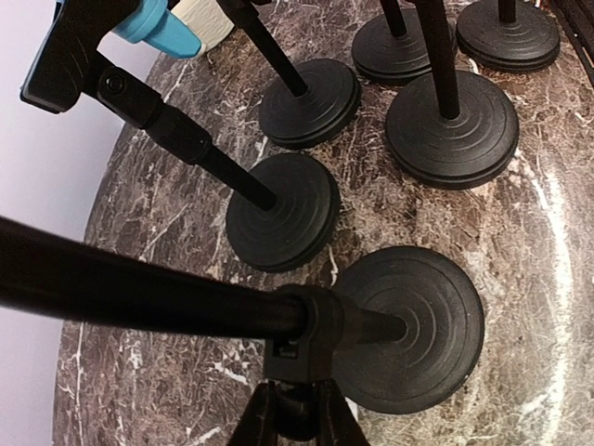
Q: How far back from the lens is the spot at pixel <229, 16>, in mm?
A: Roughly 209 millimeters
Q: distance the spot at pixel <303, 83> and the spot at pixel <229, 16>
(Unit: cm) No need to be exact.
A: Roughly 10 centimeters
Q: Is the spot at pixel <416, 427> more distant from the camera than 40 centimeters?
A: No
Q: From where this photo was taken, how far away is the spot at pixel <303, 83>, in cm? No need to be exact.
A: Roughly 29 centimeters
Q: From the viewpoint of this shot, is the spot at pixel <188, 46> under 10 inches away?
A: Yes
